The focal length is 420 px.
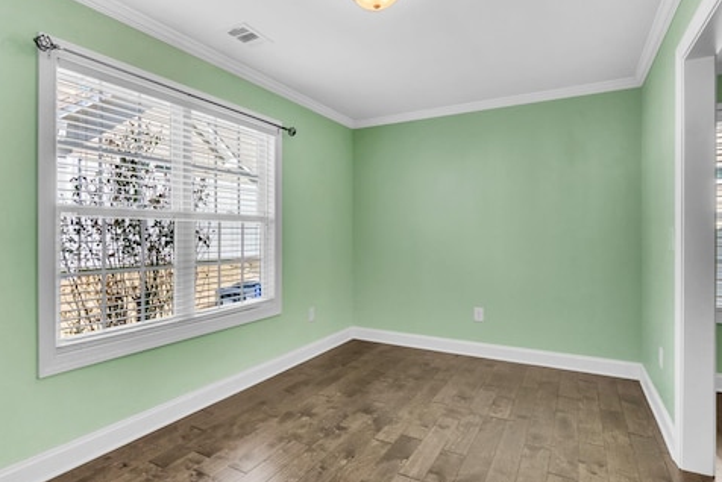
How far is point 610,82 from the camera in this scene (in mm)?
3799

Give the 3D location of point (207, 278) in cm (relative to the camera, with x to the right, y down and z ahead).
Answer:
(-114, 27, 294)

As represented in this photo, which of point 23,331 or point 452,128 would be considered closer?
point 23,331

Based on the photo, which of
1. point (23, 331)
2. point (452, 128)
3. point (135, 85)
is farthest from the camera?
point (452, 128)

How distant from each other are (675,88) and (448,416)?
2.34 meters

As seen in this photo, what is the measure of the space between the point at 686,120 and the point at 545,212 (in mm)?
1843

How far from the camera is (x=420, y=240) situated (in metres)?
4.57

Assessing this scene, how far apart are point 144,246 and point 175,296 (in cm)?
41

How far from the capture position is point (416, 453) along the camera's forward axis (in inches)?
94.9

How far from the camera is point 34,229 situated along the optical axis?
1872mm

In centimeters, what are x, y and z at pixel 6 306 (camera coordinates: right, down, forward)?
(-167, 31, 178)

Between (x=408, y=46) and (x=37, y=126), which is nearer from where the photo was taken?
(x=37, y=126)

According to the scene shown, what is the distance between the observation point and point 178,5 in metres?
2.27

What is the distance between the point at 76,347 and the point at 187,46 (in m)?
2.02

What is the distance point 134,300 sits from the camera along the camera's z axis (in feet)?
7.90

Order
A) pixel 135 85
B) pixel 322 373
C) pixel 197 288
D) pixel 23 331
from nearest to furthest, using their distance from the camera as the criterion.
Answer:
1. pixel 23 331
2. pixel 135 85
3. pixel 197 288
4. pixel 322 373

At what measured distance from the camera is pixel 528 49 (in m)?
3.10

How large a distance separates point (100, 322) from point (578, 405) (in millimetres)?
3257

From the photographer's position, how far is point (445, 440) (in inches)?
102

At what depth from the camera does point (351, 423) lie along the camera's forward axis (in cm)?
273

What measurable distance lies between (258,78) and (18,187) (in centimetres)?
202

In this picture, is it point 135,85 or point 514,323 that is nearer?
point 135,85

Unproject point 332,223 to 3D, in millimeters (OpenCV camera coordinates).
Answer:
(-326, -191, 4491)
